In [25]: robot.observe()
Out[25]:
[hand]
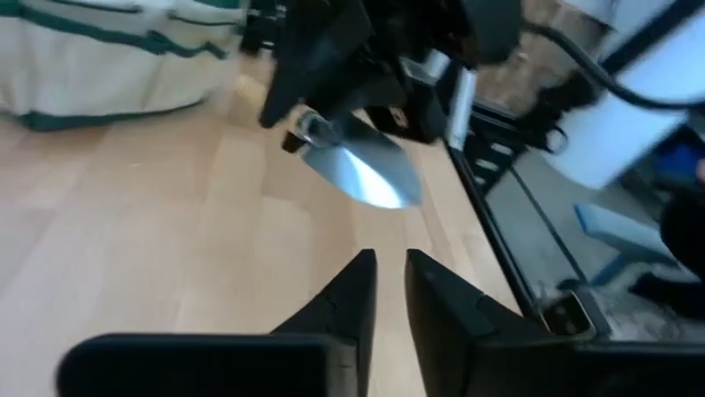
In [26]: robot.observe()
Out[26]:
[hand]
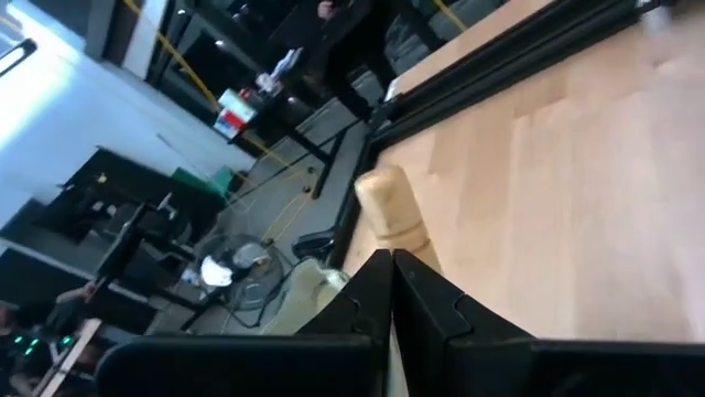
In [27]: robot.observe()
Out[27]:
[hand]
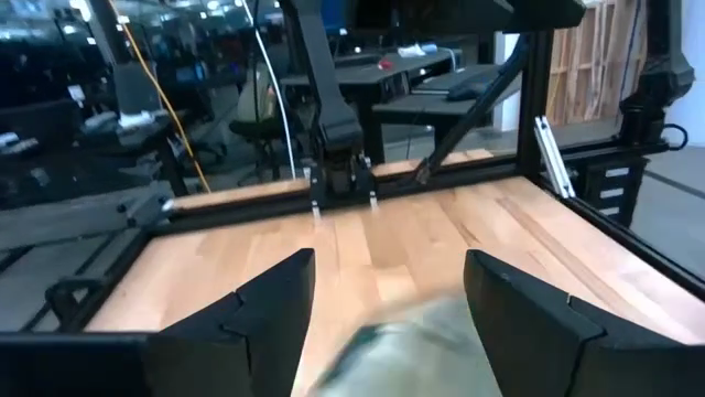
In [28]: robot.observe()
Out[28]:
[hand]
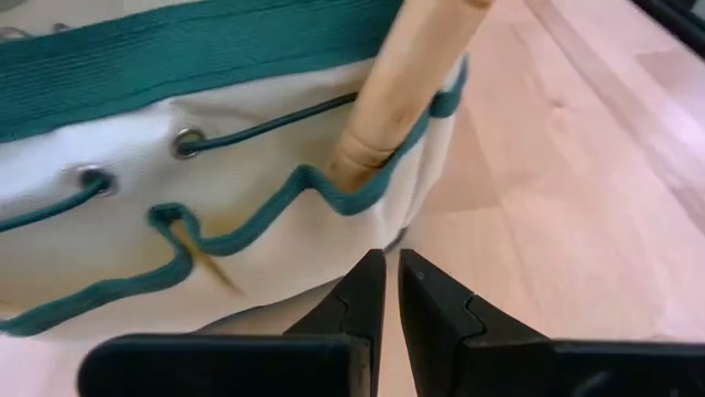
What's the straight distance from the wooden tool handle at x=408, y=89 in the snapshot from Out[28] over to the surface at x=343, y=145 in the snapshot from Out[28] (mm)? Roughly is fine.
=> 25
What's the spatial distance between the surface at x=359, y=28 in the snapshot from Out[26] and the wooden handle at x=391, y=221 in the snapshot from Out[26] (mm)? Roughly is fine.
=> 2180
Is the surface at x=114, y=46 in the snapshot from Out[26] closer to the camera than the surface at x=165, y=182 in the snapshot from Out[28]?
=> Nope.
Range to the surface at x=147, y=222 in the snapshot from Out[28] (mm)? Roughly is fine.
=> 99
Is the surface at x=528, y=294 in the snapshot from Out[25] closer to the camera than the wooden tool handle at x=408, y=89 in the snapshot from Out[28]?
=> Nope.
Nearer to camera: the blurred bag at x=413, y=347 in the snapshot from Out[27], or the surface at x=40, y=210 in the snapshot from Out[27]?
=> blurred bag at x=413, y=347 in the snapshot from Out[27]
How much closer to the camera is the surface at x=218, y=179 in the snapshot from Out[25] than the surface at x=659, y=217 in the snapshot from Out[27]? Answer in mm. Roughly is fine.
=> 1572
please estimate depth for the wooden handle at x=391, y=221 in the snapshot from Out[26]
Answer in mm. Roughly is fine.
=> 113
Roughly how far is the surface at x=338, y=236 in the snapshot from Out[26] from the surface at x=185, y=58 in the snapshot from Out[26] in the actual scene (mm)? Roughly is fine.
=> 4170
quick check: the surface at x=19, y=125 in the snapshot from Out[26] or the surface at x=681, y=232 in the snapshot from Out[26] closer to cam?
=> surface at x=681, y=232 in the snapshot from Out[26]
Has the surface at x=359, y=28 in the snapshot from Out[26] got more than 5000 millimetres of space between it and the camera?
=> Nope.
